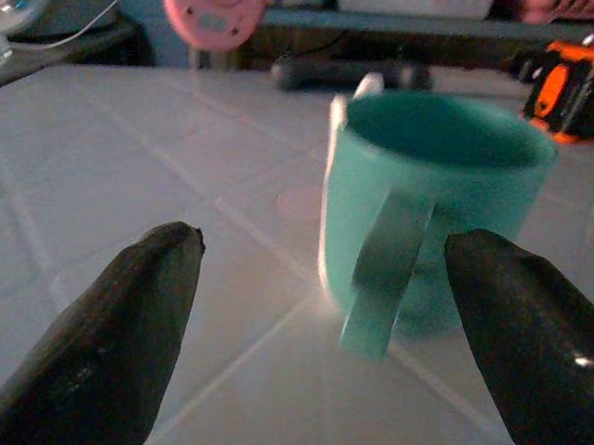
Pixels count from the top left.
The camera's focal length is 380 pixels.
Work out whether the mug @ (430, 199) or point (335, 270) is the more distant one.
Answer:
Point (335, 270).
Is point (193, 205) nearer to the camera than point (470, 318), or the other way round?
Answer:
Point (470, 318).
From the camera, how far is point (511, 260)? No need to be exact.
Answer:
3 inches.
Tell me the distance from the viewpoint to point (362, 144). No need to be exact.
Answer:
5 inches.
